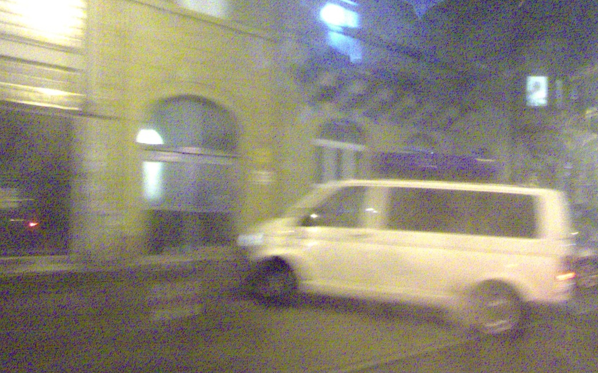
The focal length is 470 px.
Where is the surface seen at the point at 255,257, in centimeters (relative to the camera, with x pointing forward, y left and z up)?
(700, 63, -102)

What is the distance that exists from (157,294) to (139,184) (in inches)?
146

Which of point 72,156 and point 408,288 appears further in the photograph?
point 72,156

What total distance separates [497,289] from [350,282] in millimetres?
1931

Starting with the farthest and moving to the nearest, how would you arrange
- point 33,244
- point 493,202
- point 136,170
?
1. point 136,170
2. point 33,244
3. point 493,202

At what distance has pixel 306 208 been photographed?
6.75 metres

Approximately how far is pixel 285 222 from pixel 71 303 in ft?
10.0

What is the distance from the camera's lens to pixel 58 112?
26.6 ft

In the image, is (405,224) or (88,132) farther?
(88,132)

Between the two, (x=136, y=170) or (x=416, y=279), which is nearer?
(x=416, y=279)

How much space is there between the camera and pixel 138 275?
893 centimetres

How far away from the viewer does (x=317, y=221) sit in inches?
264

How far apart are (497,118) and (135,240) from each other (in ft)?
46.0

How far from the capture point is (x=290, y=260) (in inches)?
268

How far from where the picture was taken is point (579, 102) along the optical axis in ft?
74.0

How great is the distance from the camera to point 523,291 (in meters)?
5.69

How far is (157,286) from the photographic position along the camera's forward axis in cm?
751

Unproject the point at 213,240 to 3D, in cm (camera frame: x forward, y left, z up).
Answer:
(1146, 204, -125)

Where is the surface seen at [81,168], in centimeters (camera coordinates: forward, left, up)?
(966, 425, 32)

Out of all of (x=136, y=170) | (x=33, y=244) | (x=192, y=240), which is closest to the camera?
(x=33, y=244)

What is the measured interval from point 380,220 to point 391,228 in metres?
0.19

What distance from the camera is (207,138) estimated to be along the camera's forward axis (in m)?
13.8

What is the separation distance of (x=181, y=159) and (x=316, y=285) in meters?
5.66
